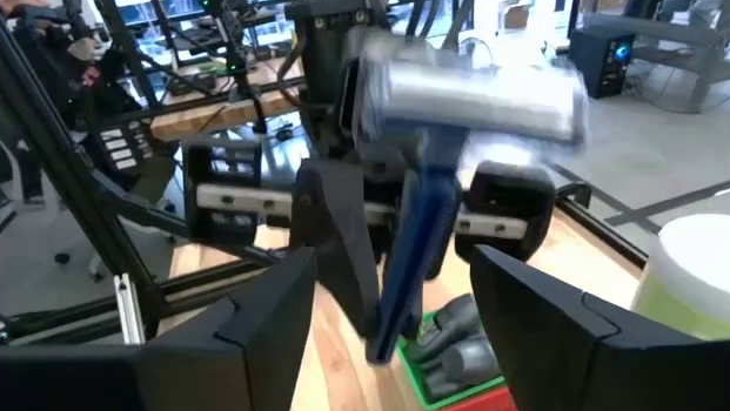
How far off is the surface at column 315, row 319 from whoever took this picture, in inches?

22.6

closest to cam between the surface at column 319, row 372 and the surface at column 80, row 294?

surface at column 319, row 372

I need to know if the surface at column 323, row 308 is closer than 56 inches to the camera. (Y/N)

Y

